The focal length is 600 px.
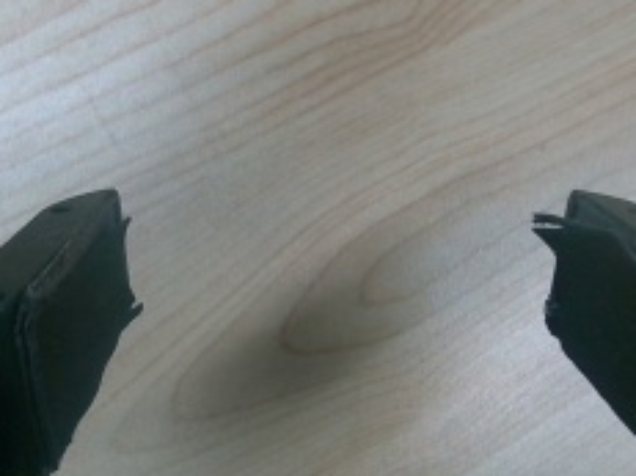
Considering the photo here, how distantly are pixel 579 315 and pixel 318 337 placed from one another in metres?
0.061

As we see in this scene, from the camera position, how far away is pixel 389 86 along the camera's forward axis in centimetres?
15.0

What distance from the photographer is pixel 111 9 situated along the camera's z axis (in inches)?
5.84

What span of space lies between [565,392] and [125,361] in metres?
0.104

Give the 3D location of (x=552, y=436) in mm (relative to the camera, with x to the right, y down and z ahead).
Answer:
(55, 46, 140)

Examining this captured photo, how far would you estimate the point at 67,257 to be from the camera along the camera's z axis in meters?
0.083

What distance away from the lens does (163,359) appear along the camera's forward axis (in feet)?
0.451

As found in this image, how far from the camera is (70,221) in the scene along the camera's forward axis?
0.306ft

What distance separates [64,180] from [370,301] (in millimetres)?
79

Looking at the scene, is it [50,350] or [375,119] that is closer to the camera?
[50,350]

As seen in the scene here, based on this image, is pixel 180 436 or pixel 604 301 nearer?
pixel 604 301

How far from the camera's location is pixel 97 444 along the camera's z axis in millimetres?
134

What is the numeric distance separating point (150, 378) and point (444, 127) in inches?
3.66

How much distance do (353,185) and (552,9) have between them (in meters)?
0.070

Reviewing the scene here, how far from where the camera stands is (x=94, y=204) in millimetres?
99

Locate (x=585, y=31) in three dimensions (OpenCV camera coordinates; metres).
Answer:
(0.068, -0.053, 0.155)

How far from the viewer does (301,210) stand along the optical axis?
5.67 inches

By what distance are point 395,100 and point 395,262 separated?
1.59 inches

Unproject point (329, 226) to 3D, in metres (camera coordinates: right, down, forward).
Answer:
(0.002, -0.003, 0.144)

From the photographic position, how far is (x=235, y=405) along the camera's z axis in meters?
0.137

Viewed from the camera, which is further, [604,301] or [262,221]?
[262,221]
